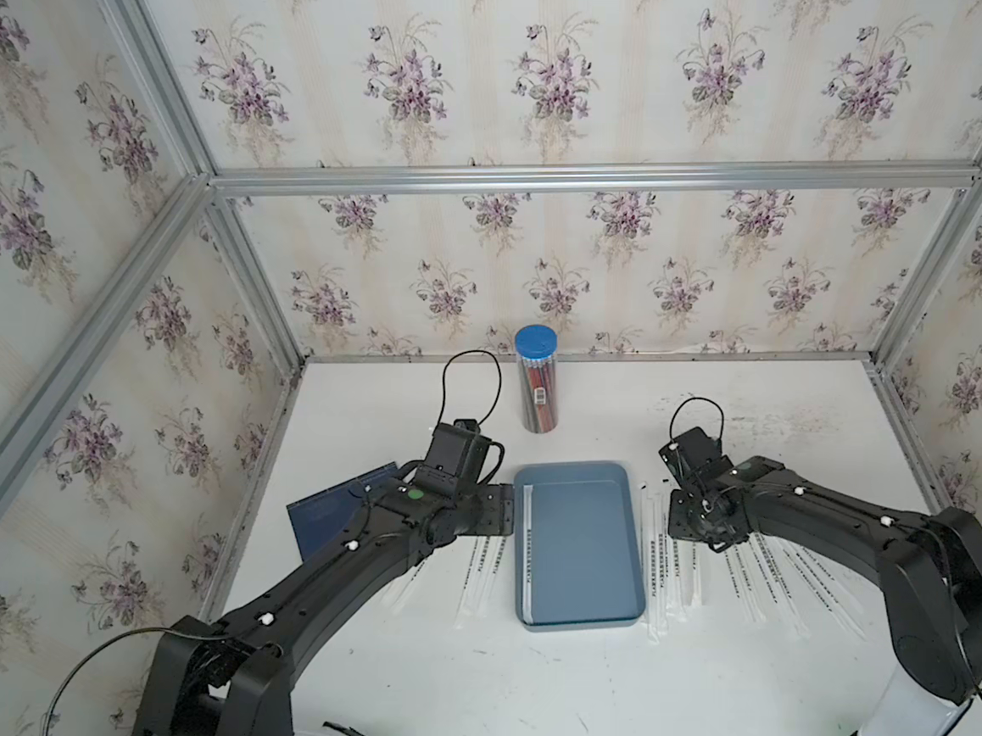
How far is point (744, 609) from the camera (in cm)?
90.4
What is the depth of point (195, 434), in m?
0.96
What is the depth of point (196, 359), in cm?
97.1
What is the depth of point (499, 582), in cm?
92.9
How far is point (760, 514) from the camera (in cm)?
64.0
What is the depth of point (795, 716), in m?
0.83
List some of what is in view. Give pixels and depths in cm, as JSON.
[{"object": "pencil tube with blue lid", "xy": [537, 345], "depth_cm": 98.3}]
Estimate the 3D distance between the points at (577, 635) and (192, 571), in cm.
59.3
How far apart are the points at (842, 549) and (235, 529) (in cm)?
94.7
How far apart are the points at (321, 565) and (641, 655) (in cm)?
51.9
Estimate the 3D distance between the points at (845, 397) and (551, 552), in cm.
64.7
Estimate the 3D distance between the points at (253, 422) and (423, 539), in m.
0.70
